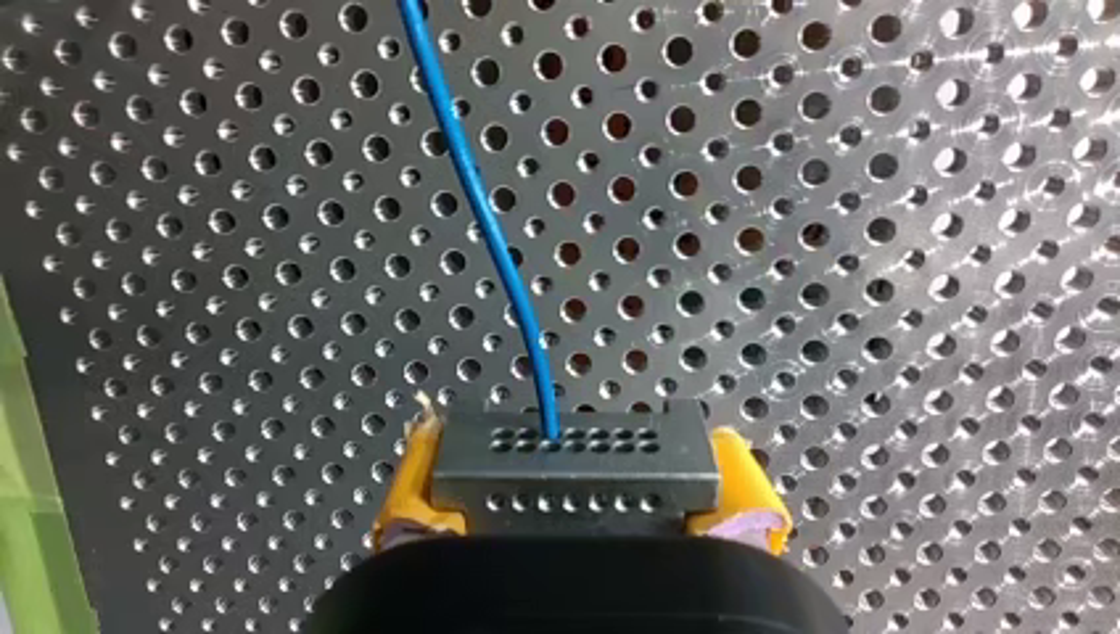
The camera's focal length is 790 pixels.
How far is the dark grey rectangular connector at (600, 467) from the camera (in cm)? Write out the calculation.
Real size ~ 3.9 cm
Opposite edges: (437, 467), (714, 467)
Size in the image = 714 - 437 = 277 px
Depth = focal length * real size / size in the image = 790 * 3.9 / 277 = 11.1 cm
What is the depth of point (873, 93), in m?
0.241
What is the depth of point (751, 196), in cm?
25.5
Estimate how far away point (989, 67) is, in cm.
23.5
